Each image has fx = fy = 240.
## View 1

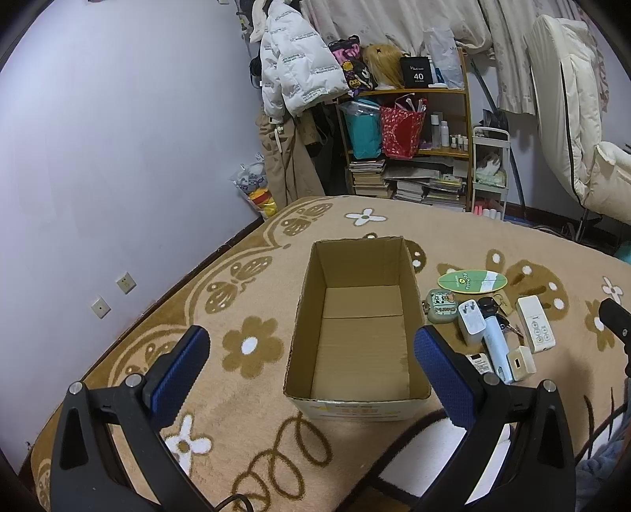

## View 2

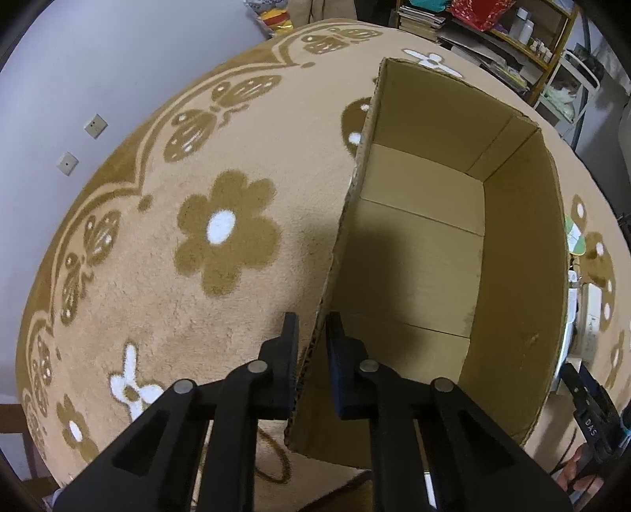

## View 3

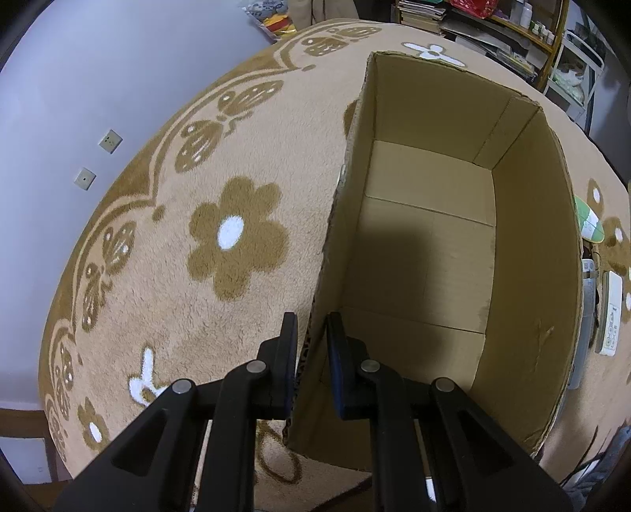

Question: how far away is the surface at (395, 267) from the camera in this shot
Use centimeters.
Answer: 19.1 cm

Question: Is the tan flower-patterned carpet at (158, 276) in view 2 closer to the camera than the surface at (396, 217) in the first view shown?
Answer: Yes

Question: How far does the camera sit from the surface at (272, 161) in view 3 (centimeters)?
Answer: 24.0 cm

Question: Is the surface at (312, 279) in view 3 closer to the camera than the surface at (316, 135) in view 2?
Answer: Yes

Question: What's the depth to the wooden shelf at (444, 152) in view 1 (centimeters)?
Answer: 98.5 cm

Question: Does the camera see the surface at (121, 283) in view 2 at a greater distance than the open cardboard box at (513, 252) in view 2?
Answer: Yes

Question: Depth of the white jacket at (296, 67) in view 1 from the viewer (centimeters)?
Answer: 77.2 cm

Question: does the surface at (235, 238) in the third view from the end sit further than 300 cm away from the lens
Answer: No

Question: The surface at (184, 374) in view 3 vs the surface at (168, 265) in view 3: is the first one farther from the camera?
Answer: No

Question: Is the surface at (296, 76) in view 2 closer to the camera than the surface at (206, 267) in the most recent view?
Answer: No

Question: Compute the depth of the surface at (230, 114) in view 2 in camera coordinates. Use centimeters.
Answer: 26.2 cm

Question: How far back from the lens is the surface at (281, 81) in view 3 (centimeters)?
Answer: 28.8 cm

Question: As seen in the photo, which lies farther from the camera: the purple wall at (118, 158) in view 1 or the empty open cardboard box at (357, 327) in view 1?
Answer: The purple wall

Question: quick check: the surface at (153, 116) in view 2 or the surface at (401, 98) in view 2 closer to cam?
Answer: The surface at (401, 98) in view 2

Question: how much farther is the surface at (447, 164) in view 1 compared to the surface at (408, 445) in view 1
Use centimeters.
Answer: 84.1 cm

